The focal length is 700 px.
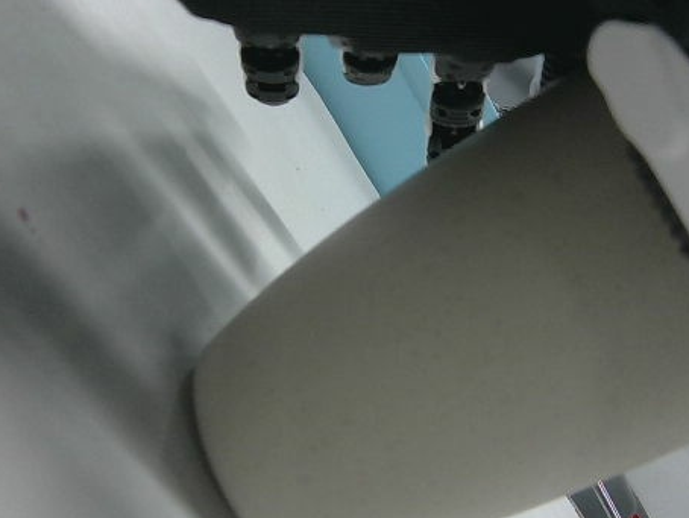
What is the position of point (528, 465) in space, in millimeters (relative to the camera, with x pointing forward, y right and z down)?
(113, 30, 33)

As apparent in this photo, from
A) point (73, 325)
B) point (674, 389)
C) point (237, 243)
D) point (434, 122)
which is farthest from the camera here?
point (237, 243)

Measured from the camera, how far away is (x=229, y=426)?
0.14 meters

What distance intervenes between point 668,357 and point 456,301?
3.1 cm

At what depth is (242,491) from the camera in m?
0.14

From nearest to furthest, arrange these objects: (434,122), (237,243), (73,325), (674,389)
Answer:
(674,389)
(73,325)
(434,122)
(237,243)

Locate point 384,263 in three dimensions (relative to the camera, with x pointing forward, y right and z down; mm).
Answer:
(117, 7, 1)

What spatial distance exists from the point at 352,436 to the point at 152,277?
6.7cm

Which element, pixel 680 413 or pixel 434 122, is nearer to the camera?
pixel 680 413

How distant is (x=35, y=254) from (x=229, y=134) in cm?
15.5

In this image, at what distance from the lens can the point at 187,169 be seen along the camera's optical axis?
21.5cm

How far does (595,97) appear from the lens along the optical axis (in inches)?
4.01

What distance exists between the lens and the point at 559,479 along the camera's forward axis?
11.4 centimetres

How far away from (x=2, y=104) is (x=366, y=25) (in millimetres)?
88

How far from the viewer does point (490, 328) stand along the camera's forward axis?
106mm

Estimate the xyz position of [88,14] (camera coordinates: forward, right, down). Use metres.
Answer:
(0.205, -0.074, -0.071)

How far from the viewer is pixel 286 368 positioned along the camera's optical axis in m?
0.13

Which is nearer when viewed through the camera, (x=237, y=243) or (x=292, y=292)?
(x=292, y=292)

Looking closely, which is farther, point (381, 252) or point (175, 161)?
point (175, 161)

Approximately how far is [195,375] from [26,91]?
2.78 inches

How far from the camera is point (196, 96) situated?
25.9cm

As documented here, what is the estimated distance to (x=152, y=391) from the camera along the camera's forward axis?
0.14 metres
